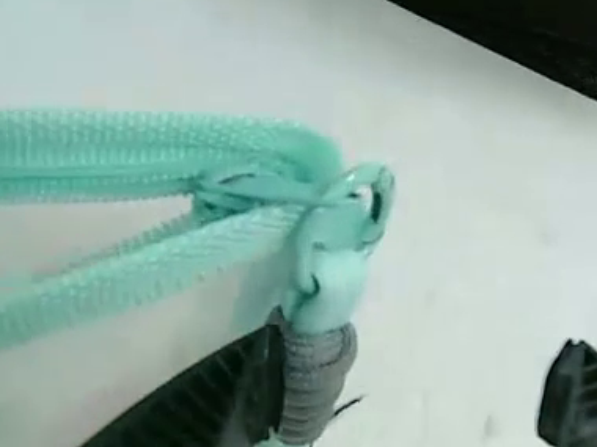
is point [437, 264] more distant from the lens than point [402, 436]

Yes

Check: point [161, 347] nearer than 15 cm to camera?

No

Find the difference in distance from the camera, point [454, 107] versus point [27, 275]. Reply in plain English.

Something like 11.6 cm.

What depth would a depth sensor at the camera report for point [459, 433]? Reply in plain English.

32.1 cm.

